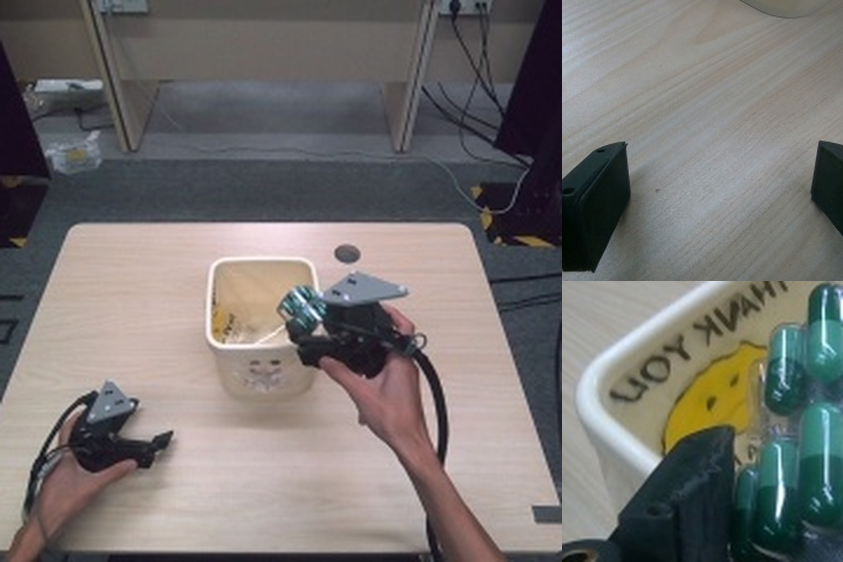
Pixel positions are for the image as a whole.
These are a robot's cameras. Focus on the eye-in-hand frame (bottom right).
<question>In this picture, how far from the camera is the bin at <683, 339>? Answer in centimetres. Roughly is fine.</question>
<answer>24 centimetres</answer>
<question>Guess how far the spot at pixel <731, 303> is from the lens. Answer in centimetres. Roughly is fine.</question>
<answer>25 centimetres</answer>
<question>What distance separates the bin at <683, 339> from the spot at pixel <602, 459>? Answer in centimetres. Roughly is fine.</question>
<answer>7 centimetres</answer>
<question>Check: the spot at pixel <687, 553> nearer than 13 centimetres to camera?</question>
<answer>yep</answer>
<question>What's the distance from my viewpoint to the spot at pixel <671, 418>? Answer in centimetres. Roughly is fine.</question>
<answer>26 centimetres</answer>
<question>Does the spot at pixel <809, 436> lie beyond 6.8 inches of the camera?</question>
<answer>nope</answer>
